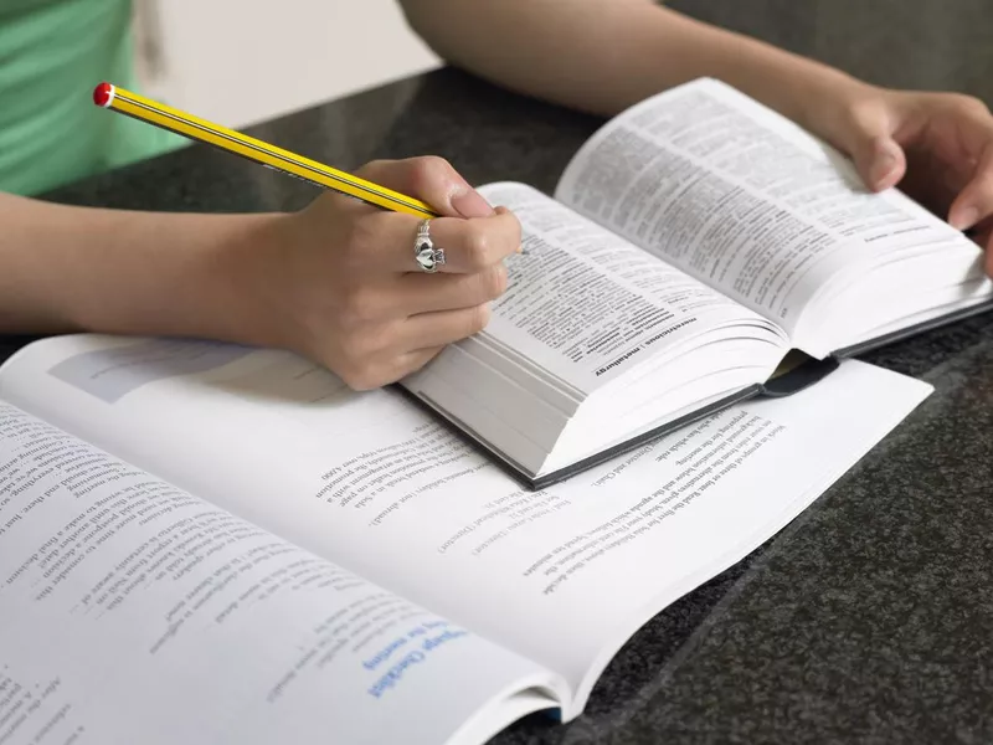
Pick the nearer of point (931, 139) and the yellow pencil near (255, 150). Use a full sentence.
Checking point (931, 139) against the yellow pencil near (255, 150), the one with less depth is the yellow pencil near (255, 150).

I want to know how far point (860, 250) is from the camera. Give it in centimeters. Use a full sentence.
Point (860, 250) sits 71.0 cm from the camera.

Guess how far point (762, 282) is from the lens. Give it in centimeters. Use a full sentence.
From the look of it, point (762, 282) is 71.6 cm from the camera.

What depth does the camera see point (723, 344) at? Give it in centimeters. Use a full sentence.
The image puts point (723, 344) at a depth of 66.9 cm.

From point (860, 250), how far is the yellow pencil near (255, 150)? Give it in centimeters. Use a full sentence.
Point (860, 250) and the yellow pencil near (255, 150) sit about 25.1 cm from each other.

